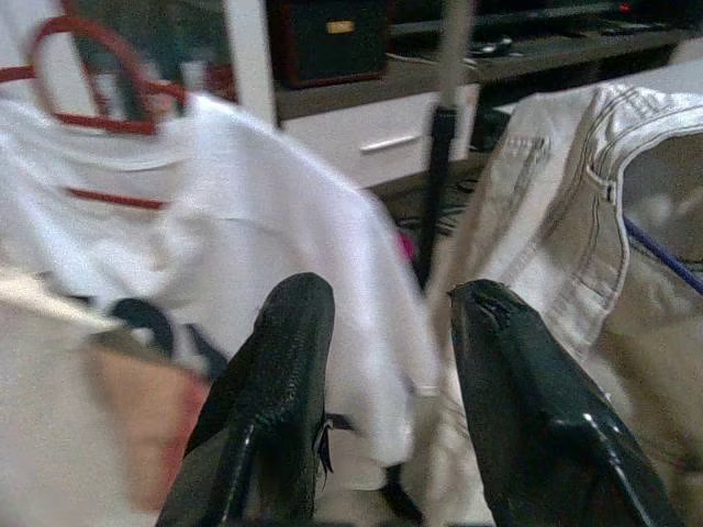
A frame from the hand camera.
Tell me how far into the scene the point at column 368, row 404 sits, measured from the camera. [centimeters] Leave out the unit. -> 30.8
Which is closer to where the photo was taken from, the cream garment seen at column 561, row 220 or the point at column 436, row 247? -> cream garment seen at column 561, row 220
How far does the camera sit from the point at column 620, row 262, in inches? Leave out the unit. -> 10.5
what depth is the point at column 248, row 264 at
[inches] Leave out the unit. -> 11.4
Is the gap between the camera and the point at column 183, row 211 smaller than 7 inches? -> No.
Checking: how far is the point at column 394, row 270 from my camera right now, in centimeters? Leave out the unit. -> 28.0
